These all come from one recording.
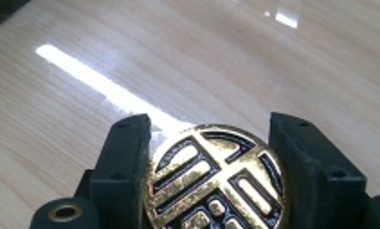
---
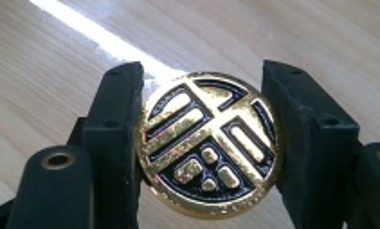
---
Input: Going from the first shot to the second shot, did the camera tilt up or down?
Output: down
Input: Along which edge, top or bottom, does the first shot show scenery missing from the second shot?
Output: top
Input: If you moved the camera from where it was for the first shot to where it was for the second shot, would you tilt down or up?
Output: down
